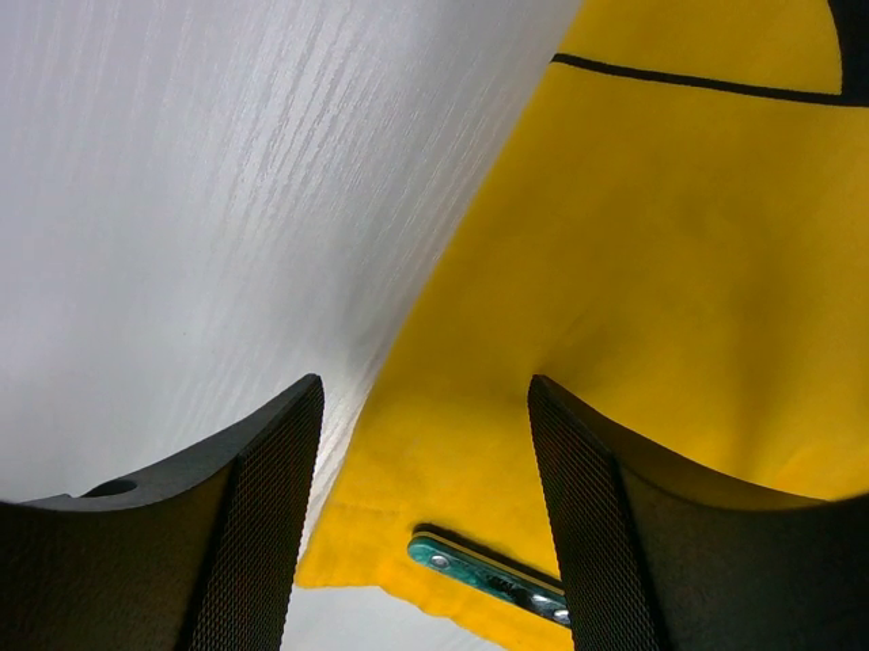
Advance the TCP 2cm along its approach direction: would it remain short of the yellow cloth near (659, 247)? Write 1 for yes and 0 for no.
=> 0
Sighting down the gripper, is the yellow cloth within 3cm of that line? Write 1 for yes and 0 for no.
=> 0
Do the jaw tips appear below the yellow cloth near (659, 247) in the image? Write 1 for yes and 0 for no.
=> 1
